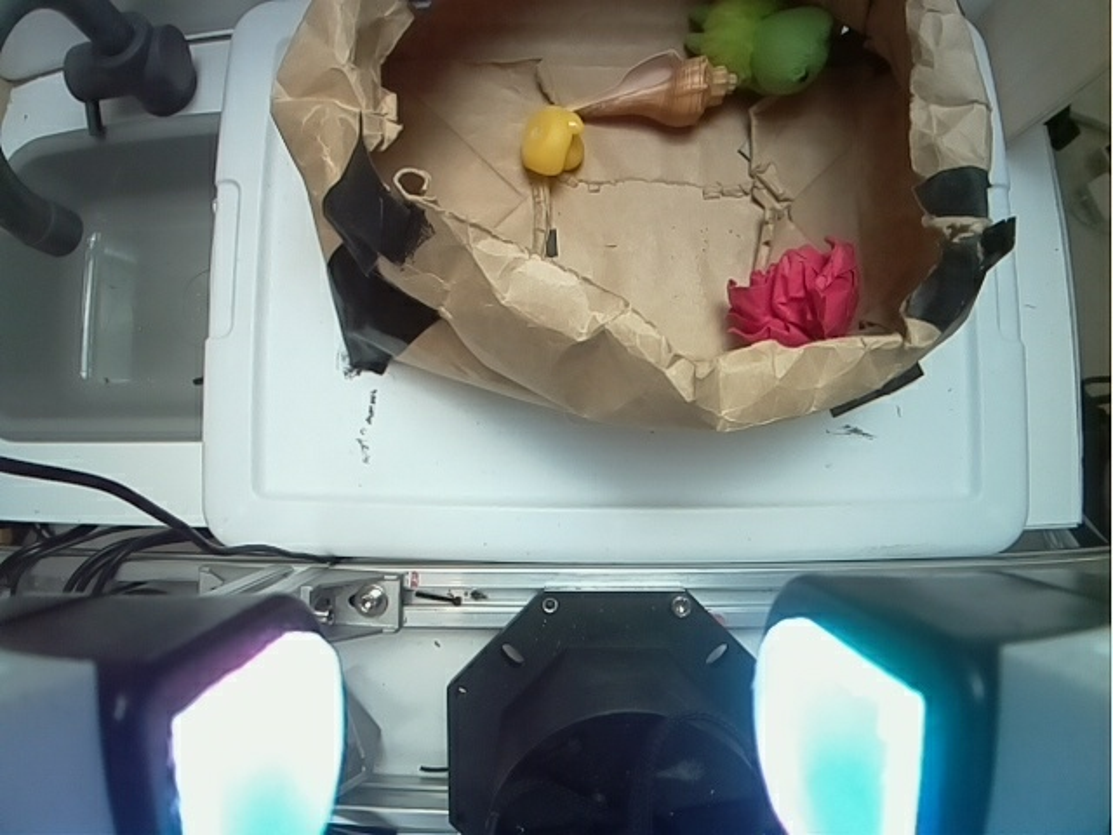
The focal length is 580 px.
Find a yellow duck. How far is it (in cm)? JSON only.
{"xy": [552, 141], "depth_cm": 26.5}
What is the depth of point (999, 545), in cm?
26.4
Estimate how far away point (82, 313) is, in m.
0.302
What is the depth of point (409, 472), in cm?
27.4
